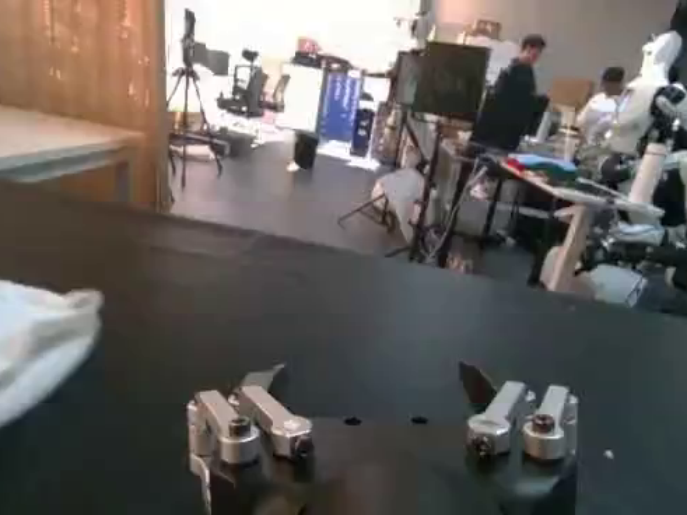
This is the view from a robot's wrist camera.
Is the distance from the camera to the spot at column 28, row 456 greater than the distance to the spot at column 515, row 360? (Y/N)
N
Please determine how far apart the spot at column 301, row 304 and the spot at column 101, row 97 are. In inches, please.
47.9 inches
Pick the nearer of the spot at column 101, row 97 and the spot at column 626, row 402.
the spot at column 626, row 402
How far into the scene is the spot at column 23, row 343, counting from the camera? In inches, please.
11.4 inches
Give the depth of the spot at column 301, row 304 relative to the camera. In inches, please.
18.6 inches
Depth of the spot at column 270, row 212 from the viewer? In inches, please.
142.6 inches
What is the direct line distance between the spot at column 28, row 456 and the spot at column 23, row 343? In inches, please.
2.8 inches
